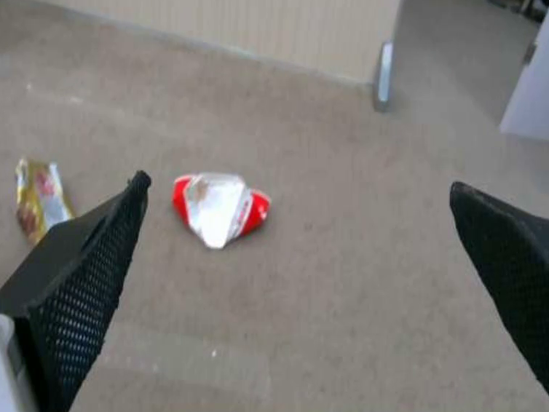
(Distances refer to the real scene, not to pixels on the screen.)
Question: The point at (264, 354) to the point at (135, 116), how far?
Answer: About 20.3 in

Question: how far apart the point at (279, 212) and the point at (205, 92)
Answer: About 15.4 in

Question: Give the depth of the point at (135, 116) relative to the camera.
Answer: About 30.2 in

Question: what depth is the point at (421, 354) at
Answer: About 19.0 in

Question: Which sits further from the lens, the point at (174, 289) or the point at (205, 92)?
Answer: The point at (205, 92)

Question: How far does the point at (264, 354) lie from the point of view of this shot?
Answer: About 17.5 in

